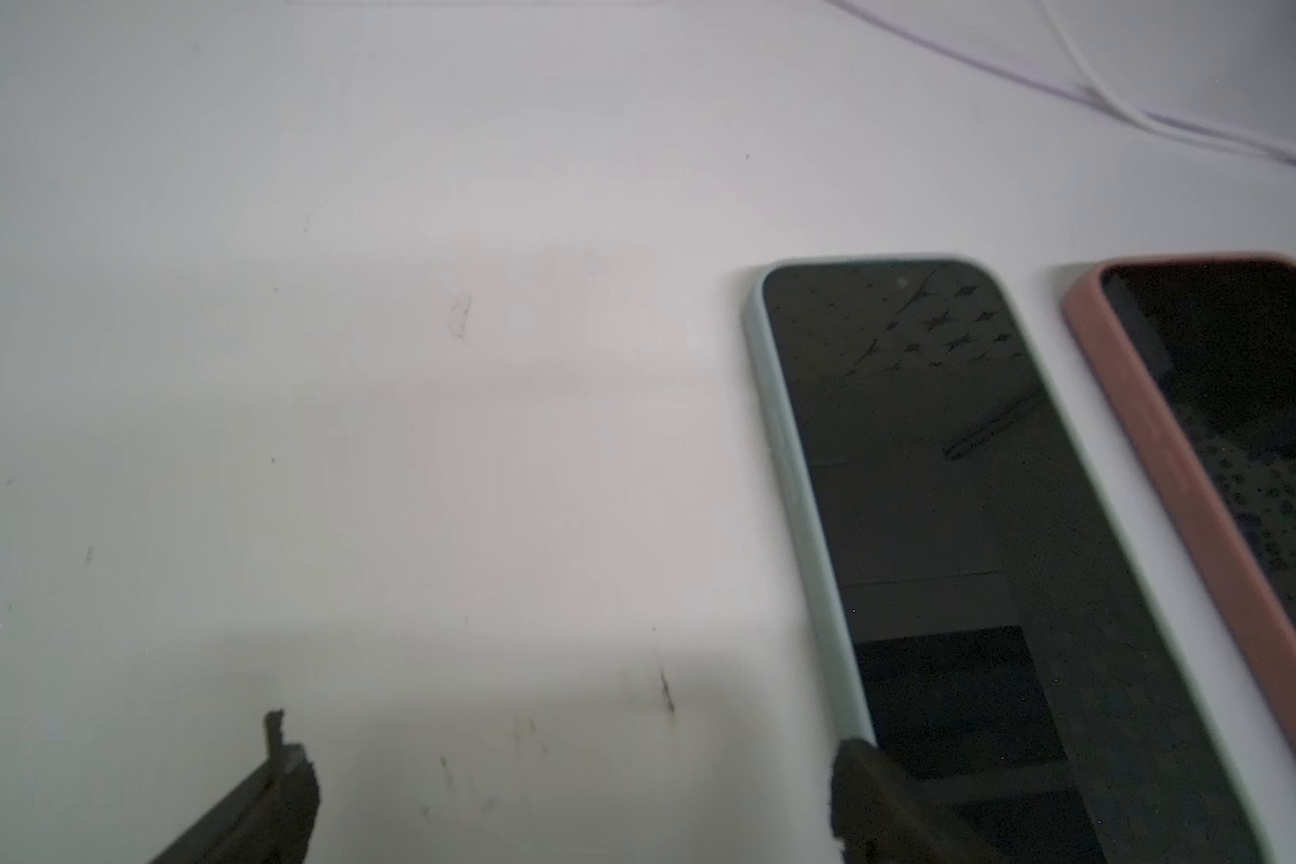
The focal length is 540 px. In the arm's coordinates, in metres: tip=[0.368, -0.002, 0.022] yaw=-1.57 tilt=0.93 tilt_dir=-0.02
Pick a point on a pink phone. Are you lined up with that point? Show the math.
Pink phone: at (1210, 431)
Spot straight below the gripper: (575, 772)
Gap right in the picture ≈ 0.164 m
Gap up in the picture ≈ 0.072 m
Picture right, in the arm's axes = (cos(yaw), sin(yaw)) = (cos(-1.57), sin(-1.57)) = (0.001, -1.000)
Picture up, in the arm's axes = (-sin(yaw), cos(yaw)) = (1.000, 0.001)
Move = gap right × picture right + gap up × picture up = 0.164 × (0.001, -1.000) + 0.072 × (1.000, 0.001) = (0.072, -0.164) m
Target = tip + move = (0.368, -0.002) + (0.072, -0.164) = (0.440, -0.166) m
Length of the move = √(0.072² + (-0.164)²) = 0.179 m
Lined up (within 0.02 m)? 0.179 ≥ 0.02, so no
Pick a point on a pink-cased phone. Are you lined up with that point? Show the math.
Pink-cased phone: at (1210, 531)
Spot straight below the gripper: (575, 772)
Gap right in the picture ≈ 0.154 m
Gap up in the picture ≈ 0.048 m
Picture right, in the arm's axes = (cos(yaw), sin(yaw)) = (cos(-1.57), sin(-1.57)) = (0.001, -1.000)
Picture up, in the arm's axes = (-sin(yaw), cos(yaw)) = (1.000, 0.001)
Move = gap right × picture right + gap up × picture up = 0.154 × (0.001, -1.000) + 0.048 × (1.000, 0.001) = (0.048, -0.154) m
Target = tip + move = (0.368, -0.002) + (0.048, -0.154) = (0.416, -0.156) m
Length of the move = √(0.048² + (-0.154)²) = 0.161 m
Lined up (within 0.02 m)? 0.161 ≥ 0.02, so no
